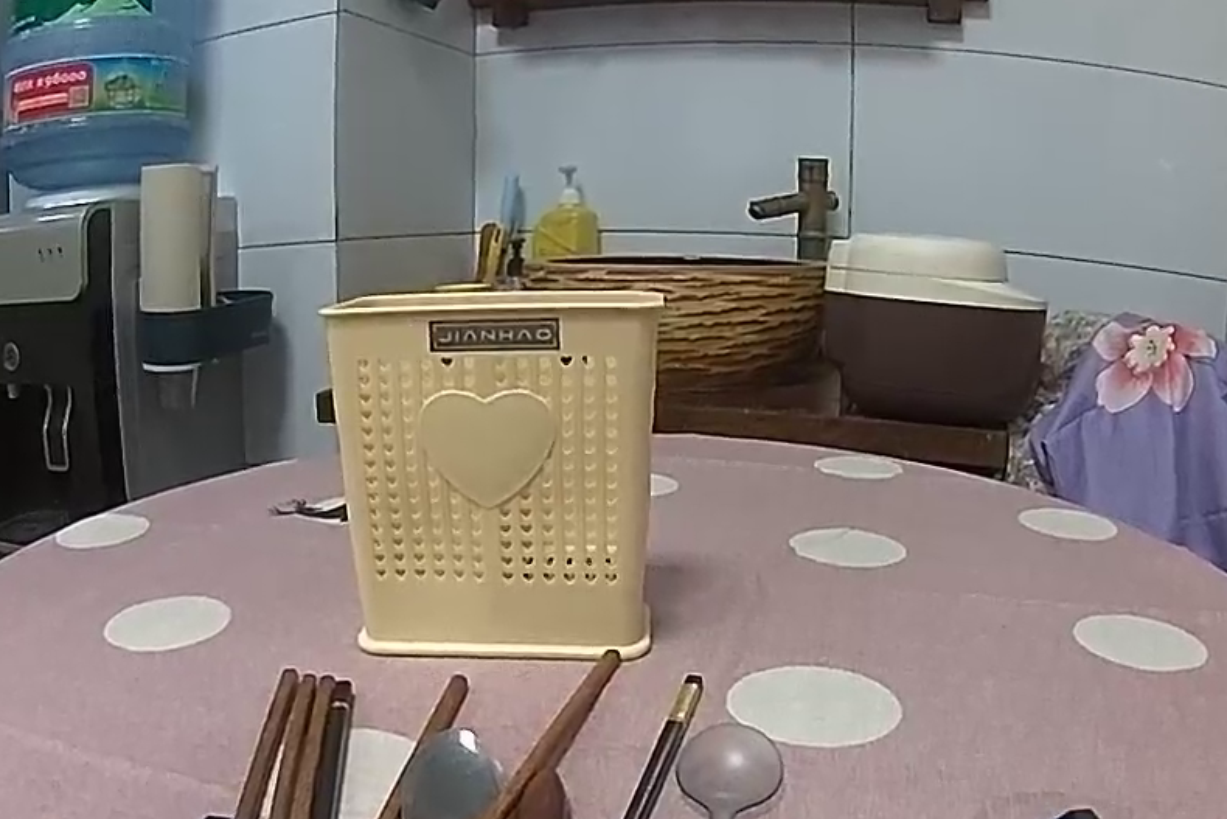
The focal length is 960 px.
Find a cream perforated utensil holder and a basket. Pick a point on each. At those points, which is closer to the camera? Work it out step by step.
Cream perforated utensil holder: at (491, 418), depth ≈ 38.6 cm
Basket: at (741, 320), depth ≈ 102.6 cm
Compare the depths: 38.6 < 102.6
Answer: cream perforated utensil holder
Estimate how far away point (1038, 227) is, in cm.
126.1
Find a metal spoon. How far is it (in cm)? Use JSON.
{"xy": [724, 770], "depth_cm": 31.6}
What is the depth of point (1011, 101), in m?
1.210
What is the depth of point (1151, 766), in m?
0.327
